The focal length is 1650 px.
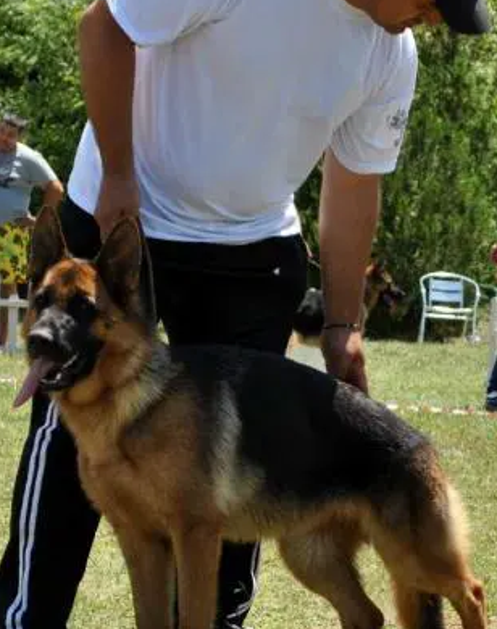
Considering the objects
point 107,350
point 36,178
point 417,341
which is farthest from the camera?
point 417,341

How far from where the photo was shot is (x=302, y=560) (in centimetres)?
528

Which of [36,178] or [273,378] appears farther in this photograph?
[36,178]

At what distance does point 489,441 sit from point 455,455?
0.64 m

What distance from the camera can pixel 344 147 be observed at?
17.3ft

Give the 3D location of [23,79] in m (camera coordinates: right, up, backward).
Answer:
(-3.75, 3.91, -27.59)

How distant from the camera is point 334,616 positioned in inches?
242

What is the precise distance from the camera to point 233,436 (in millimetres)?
4751

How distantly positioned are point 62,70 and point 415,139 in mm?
6434

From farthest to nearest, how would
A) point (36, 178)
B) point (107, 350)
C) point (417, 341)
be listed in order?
point (417, 341)
point (36, 178)
point (107, 350)

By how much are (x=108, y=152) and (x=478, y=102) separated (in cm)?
1897

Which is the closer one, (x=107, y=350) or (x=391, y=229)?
(x=107, y=350)

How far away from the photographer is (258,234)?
510 centimetres

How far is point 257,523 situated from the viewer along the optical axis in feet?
15.8

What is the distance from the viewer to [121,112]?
465 centimetres

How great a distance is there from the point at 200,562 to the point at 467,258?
18911 millimetres

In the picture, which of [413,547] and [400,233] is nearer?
[413,547]

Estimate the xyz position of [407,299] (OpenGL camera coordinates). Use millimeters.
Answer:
(2120, 204, -22080)

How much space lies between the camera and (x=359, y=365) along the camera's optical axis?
5470 mm

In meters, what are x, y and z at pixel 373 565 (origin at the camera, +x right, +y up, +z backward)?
(0.53, -1.05, -6.95)

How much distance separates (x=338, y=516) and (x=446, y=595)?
17.9 inches

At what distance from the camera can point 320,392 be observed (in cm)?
491

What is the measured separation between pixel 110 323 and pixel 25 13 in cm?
2320
